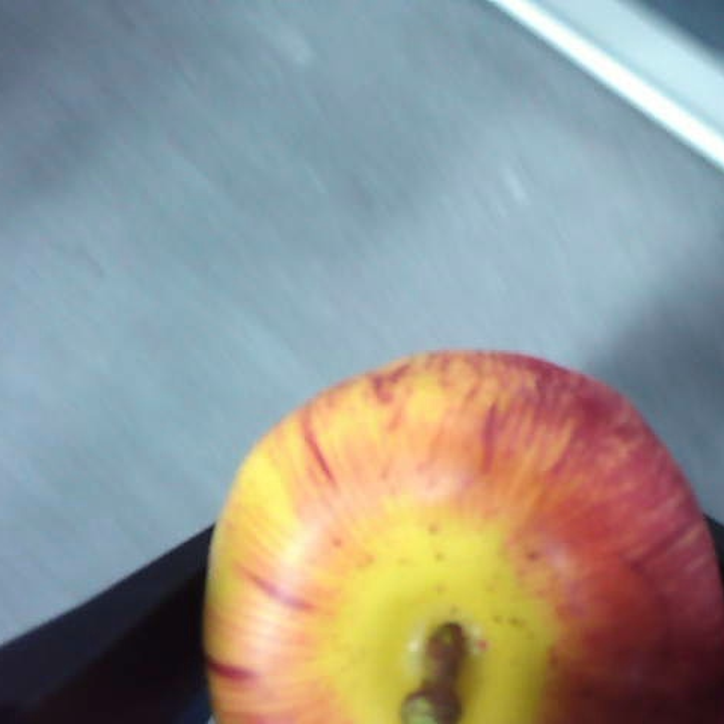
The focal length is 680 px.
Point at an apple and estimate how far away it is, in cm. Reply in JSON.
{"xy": [465, 551], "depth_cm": 6.8}
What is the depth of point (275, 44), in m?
0.317
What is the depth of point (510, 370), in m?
0.079
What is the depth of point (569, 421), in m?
0.075
